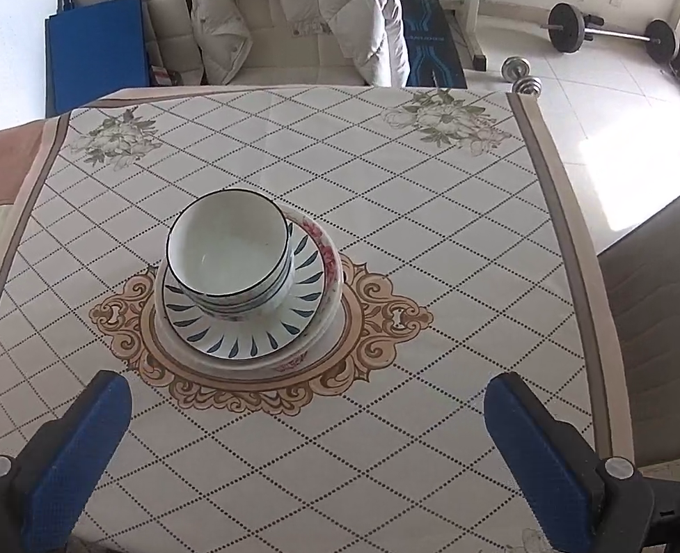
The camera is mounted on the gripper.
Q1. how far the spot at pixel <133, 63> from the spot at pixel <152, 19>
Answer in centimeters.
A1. roughly 17 centimeters

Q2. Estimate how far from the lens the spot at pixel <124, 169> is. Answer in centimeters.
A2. roughly 59 centimeters

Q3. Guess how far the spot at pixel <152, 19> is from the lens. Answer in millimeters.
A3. roughly 1030 millimeters

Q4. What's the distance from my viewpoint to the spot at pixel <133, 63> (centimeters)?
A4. roughly 100 centimeters

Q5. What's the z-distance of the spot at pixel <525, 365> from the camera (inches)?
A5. roughly 17 inches

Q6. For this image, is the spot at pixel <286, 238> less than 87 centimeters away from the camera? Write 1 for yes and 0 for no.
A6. 1

